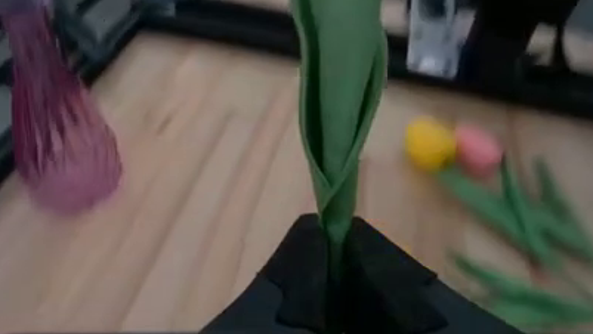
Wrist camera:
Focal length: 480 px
[request] Which direction, left or right as seen by the camera, moves the yellow bud horizontally farther from the pink vase?
A) right
B) left
[reply] A
[request] Suppose the pink vase and the yellow bud switched positions. On which side of the pink vase would the yellow bud then be, right or left?
A) right
B) left
[reply] B
